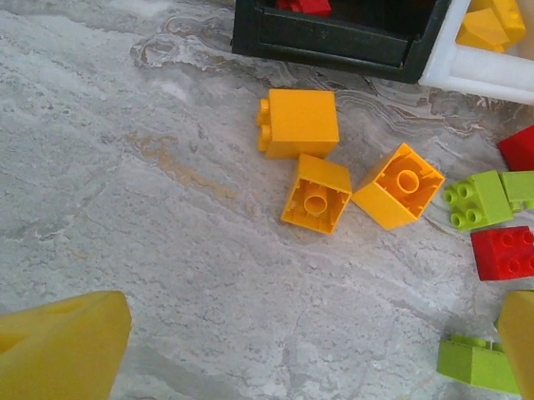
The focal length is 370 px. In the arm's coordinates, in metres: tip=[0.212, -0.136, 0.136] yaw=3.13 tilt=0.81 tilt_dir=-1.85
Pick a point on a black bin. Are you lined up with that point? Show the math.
Black bin: at (329, 40)
Going straight down, the gripper lands at: (254, 306)
Error right in the picture ≈ 0.031 m
Error up in the picture ≈ 0.149 m
Picture right, in the arm's axes = (cos(yaw), sin(yaw)) = (cos(3.13), sin(3.13)) = (-1.000, 0.012)
Picture up, in the arm's axes = (-sin(yaw), cos(yaw)) = (-0.012, -1.000)
Move = error right * picture right + error up * picture up = 0.031 * (-1.000, 0.012) + 0.149 * (-0.012, -1.000) = (-0.033, -0.149) m
New position = tip + move = (0.212, -0.136) + (-0.033, -0.149) = (0.179, -0.285) m
Length of the move = sqrt((-0.033)^2 + (-0.149)^2) = 0.153 m
Lined up (within 0.02 m)? 0.153 >= 0.02, so no
